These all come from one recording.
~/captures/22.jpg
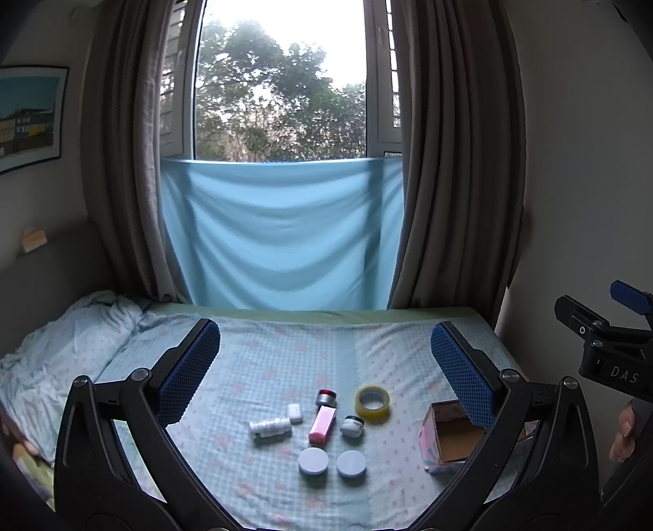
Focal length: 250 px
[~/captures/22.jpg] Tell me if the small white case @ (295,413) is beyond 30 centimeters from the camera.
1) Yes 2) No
1
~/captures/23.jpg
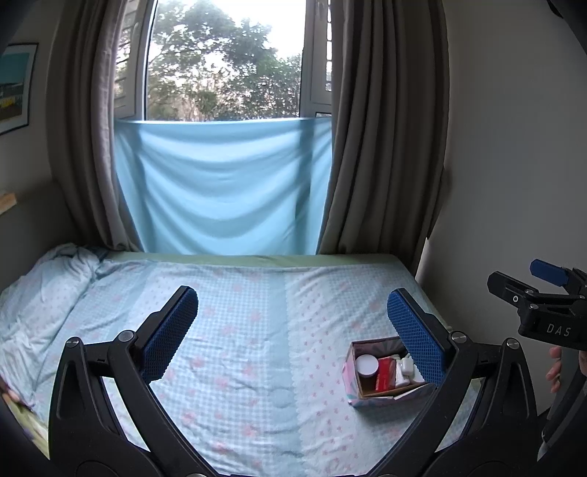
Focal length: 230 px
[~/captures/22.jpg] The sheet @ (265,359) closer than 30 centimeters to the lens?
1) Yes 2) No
2
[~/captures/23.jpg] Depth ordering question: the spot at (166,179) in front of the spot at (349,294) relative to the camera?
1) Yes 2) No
2
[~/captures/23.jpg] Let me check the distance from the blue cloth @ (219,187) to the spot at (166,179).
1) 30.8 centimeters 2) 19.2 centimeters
1
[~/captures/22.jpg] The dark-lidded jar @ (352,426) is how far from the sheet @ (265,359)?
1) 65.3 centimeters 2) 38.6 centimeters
2
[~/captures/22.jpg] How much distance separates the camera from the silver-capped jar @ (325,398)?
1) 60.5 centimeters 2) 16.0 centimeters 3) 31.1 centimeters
1
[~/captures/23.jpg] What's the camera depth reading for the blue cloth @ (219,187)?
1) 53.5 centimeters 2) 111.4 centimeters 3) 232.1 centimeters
2
